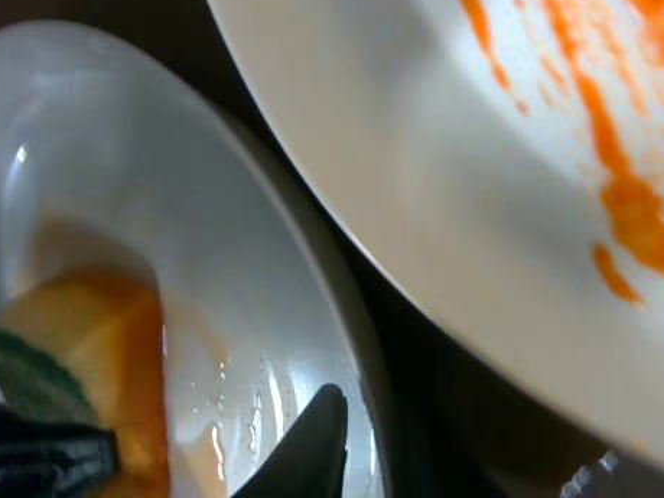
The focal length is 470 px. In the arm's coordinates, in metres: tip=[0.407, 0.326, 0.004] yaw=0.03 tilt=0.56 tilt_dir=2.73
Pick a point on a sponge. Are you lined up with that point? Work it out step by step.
Sponge: at (72, 344)
Spot straight below the gripper: (380, 398)
Error right in the image ≈ -0.081 m
Error up in the image ≈ 0.001 m
Image right, in the arm's axes = (cos(yaw), sin(yaw)) = (cos(0.03), sin(0.03)) = (1.000, 0.030)
Image up, in the arm's axes = (-sin(yaw), cos(yaw)) = (-0.030, 1.000)
Move = error right * image right + error up * image up = -0.081 * (1.000, 0.030) + 0.001 * (-0.030, 1.000) = (-0.081, -0.001) m
Goal = tip + move = (0.407, 0.326) + (-0.081, -0.001) = (0.326, 0.325) m
Distance to move = sqrt((-0.081)^2 + (-0.001)^2) = 0.081 m
Lined up (within 0.02 m)? 0.081 >= 0.02, so no
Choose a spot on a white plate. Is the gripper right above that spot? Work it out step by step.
White plate: at (448, 179)
Spot straight below the gripper: (380, 398)
Error right in the image ≈ 0.017 m
Error up in the image ≈ 0.047 m
Image right, in the arm's axes = (cos(yaw), sin(yaw)) = (cos(0.03), sin(0.03)) = (1.000, 0.030)
Image up, in the arm's axes = (-sin(yaw), cos(yaw)) = (-0.030, 1.000)
Move = error right * image right + error up * image up = 0.017 * (1.000, 0.030) + 0.047 * (-0.030, 1.000) = (0.016, 0.048) m
Goal = tip + move = (0.407, 0.326) + (0.016, 0.048) = (0.423, 0.374) m
Distance to move = sqrt(0.016^2 + 0.048^2) = 0.051 m
Lined up (within 0.02 m)? 0.051 >= 0.02, so no
